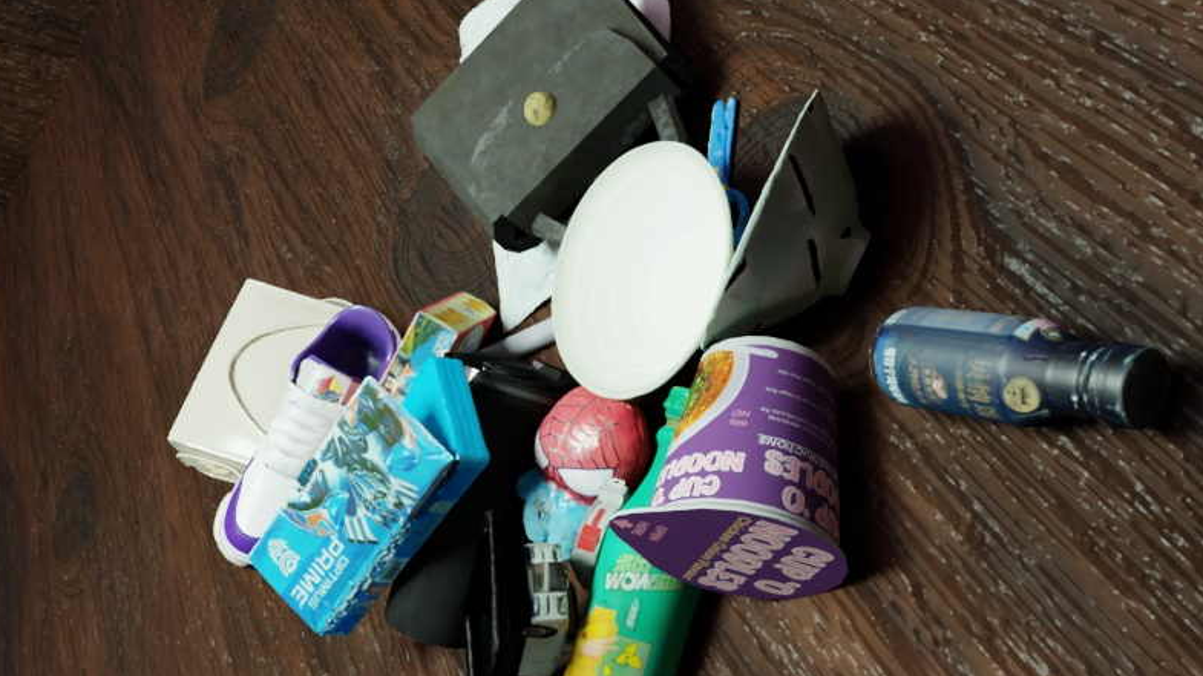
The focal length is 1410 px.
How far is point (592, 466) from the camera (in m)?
0.953
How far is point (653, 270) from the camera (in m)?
0.932
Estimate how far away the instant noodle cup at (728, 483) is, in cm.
81.8
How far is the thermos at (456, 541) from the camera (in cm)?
105.7
